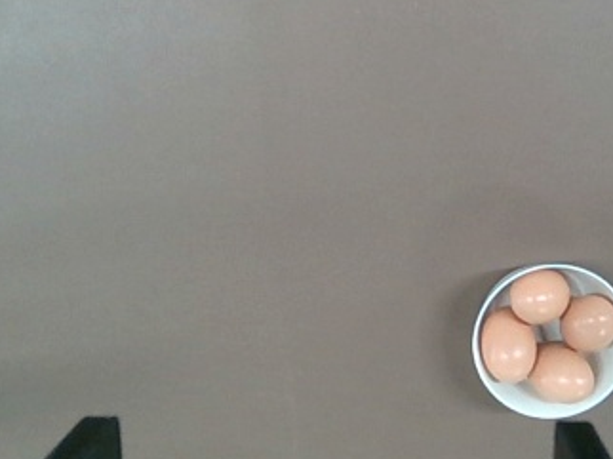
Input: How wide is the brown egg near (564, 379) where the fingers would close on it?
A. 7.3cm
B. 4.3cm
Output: B.
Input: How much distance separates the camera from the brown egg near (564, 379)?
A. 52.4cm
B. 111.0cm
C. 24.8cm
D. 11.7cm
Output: A.
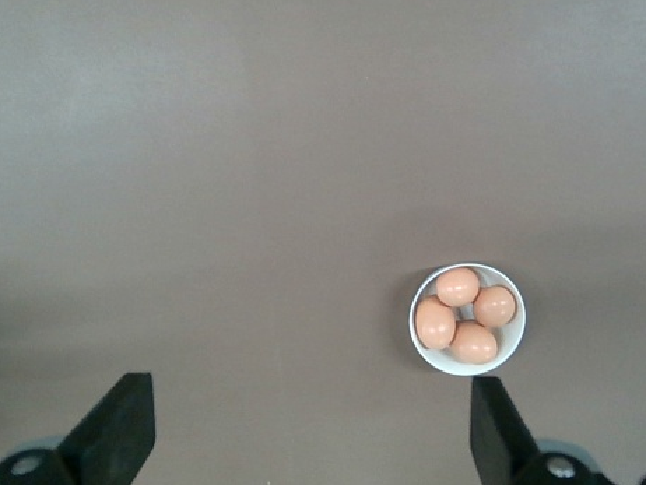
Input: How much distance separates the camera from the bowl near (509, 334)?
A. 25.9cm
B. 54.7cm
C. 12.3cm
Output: B.
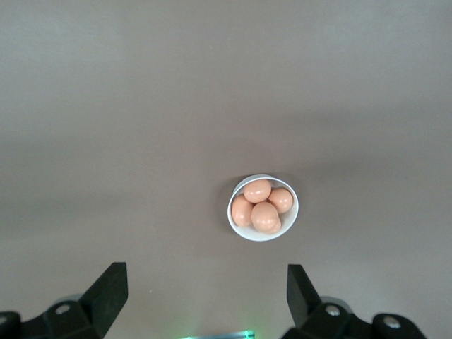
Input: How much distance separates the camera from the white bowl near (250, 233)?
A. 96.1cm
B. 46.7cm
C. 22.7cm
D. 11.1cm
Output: B.
